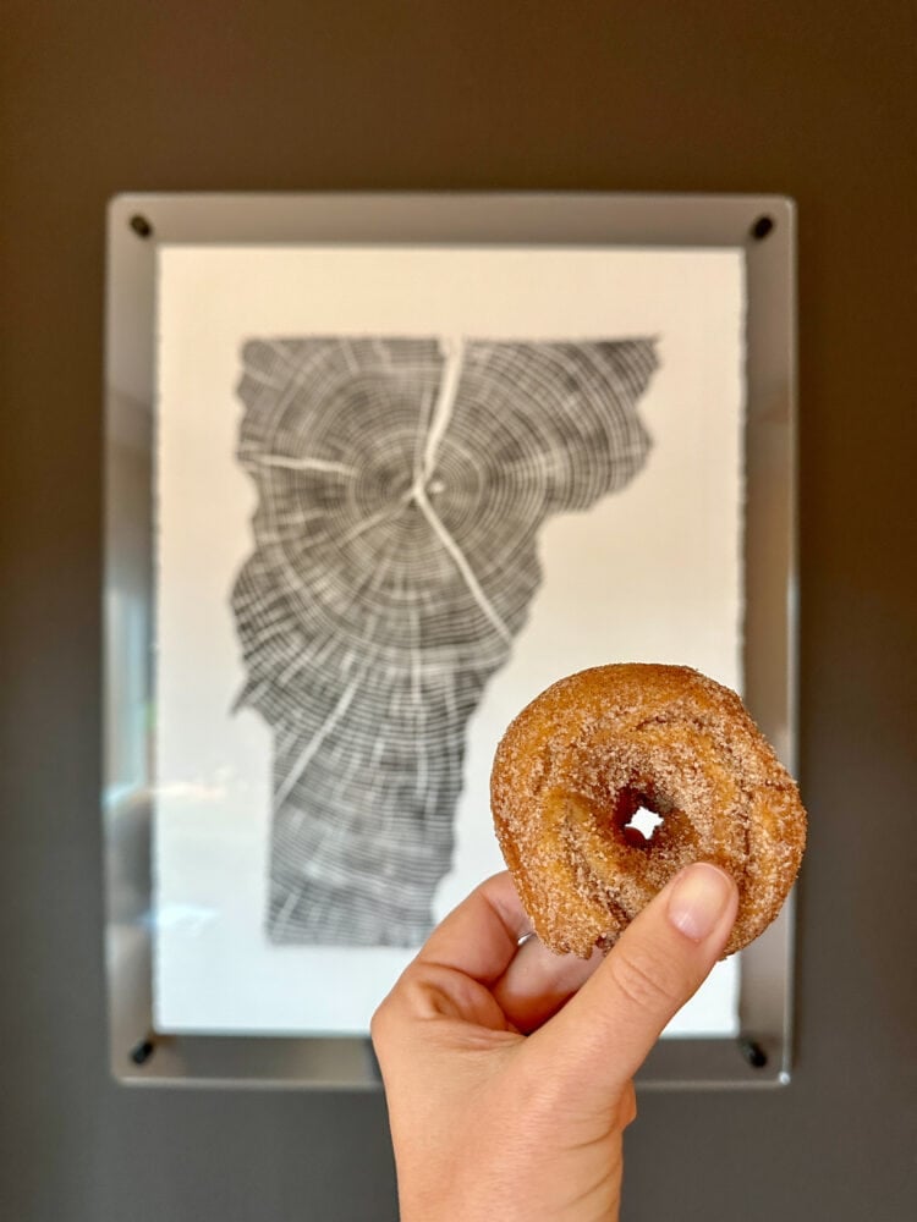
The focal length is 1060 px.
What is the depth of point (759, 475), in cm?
71.3
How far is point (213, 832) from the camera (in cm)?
72.6
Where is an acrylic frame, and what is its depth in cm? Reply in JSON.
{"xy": [133, 566], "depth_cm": 72.7}
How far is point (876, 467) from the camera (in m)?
0.74
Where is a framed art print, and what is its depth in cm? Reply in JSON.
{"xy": [410, 574], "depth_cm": 71.1}
